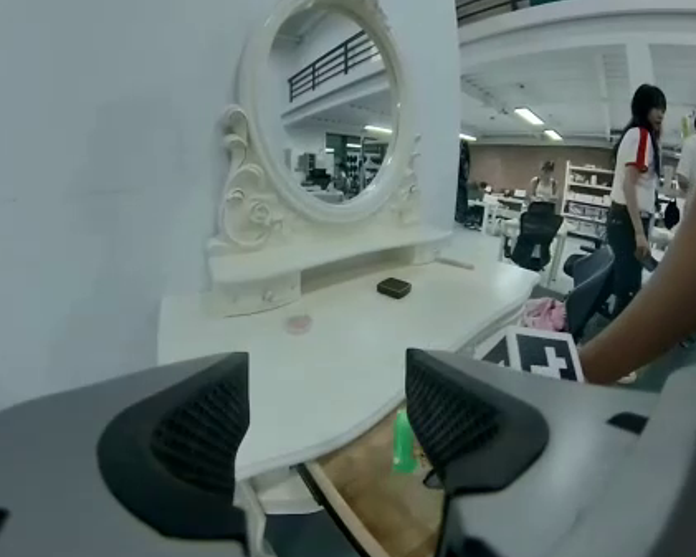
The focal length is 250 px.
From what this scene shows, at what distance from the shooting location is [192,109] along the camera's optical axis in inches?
16.48

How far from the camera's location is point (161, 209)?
46.7cm

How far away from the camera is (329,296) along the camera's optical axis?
0.613m

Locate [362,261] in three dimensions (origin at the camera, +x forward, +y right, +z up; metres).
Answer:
(0.736, 0.044, 0.048)

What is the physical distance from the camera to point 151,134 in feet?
1.284

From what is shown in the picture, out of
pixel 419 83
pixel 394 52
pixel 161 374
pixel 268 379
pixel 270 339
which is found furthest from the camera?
pixel 419 83

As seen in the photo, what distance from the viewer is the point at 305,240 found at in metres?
0.663

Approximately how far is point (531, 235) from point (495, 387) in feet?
13.658

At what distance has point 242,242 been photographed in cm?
56.6

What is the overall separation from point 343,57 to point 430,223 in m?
0.757

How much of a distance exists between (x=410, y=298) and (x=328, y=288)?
21.0 centimetres

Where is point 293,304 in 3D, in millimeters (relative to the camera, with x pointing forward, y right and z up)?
(563, -123, -62)

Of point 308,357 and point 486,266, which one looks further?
point 486,266

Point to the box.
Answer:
(404, 442)

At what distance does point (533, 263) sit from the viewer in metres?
3.399

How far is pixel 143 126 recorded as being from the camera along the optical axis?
1.224ft

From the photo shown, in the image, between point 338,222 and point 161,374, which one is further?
point 338,222

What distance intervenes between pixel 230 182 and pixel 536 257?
4201 millimetres
